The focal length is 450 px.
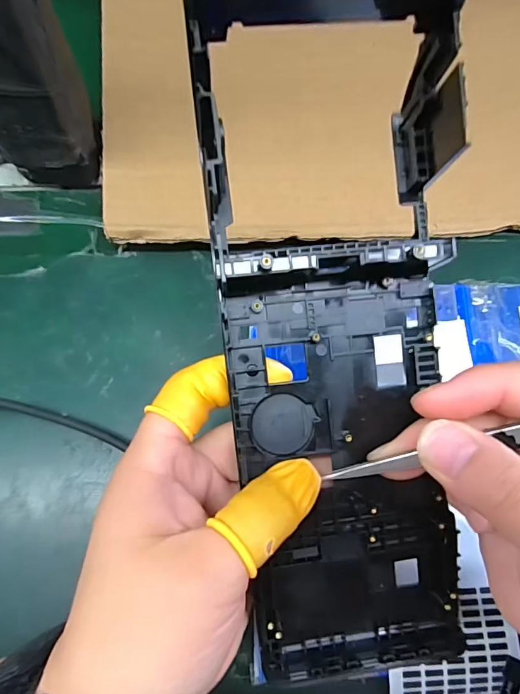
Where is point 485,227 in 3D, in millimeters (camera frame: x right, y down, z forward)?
(141, -72, 287)

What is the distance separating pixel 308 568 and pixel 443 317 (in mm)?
175

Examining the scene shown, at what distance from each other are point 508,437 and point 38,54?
0.25m

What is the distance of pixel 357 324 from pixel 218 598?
99 millimetres

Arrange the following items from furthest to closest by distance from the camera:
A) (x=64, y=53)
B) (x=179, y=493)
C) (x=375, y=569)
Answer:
1. (x=64, y=53)
2. (x=375, y=569)
3. (x=179, y=493)

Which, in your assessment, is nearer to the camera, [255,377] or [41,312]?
[255,377]

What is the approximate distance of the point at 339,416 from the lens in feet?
0.52

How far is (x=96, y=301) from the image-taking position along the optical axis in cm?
27.1

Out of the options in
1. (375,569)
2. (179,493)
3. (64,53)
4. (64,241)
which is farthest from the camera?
(64,241)

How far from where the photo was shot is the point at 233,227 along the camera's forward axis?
0.888 feet

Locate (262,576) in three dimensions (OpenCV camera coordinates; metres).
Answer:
(0.001, 0.080, 0.147)

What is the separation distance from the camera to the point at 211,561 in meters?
0.12

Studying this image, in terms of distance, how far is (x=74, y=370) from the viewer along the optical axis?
10.18 inches

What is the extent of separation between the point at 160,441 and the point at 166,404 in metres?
0.01

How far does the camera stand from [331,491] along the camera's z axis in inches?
6.17

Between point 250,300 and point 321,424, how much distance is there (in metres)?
0.05

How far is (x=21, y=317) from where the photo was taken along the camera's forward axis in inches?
10.49

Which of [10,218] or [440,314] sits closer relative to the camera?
[440,314]

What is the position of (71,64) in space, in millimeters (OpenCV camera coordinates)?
(-97, -144, 256)

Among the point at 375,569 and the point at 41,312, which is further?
the point at 41,312

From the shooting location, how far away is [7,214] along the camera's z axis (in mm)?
295

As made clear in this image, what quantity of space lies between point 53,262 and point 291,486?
0.22 meters

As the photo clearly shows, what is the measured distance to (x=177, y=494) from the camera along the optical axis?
0.14 meters
